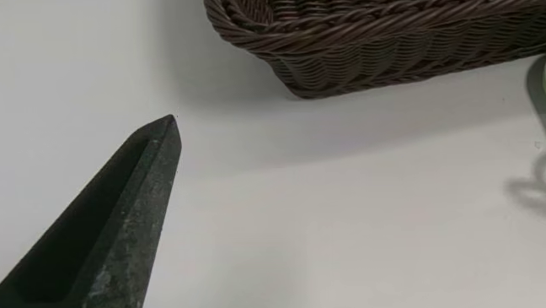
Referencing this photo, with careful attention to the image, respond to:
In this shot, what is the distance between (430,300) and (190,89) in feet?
0.71

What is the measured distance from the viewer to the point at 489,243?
0.986 feet

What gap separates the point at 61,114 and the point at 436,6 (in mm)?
269

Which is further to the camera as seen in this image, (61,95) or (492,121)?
(61,95)

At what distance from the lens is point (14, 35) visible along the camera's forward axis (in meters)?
0.45

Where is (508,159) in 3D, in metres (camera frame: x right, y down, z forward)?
(0.148, 0.003, 0.327)

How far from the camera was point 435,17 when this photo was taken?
268 millimetres

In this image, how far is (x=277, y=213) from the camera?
1.092ft

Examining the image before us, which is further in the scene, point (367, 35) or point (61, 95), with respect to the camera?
point (61, 95)

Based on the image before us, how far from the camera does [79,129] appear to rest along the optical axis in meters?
0.39

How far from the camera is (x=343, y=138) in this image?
353 millimetres

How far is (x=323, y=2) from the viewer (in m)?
0.40

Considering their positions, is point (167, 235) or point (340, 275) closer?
point (340, 275)

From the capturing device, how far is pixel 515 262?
29.3 cm

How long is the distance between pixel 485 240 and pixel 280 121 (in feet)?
0.50

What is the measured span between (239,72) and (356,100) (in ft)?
0.29

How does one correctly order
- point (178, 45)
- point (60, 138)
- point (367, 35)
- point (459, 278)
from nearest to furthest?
point (367, 35)
point (459, 278)
point (60, 138)
point (178, 45)

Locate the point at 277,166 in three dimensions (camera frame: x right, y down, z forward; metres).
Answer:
(0.004, 0.008, 0.350)

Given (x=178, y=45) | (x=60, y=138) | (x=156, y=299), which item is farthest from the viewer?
(x=178, y=45)

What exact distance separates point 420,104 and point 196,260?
0.17 m

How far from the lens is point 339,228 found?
0.32 meters

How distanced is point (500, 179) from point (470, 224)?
0.04 meters

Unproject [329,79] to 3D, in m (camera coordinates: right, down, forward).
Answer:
(0.037, -0.047, 0.344)
